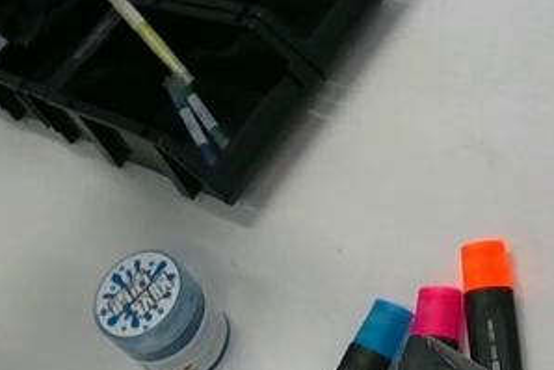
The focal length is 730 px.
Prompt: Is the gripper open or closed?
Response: It cannot be determined whether the gripper is open or closed, as its jaws are not clearly visible in the photo.

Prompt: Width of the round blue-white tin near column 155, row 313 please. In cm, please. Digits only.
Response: 6.1

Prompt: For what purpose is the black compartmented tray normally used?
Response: Holding and organising small items.

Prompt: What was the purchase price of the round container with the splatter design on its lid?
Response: The price of the container cannot be determined from the photo.

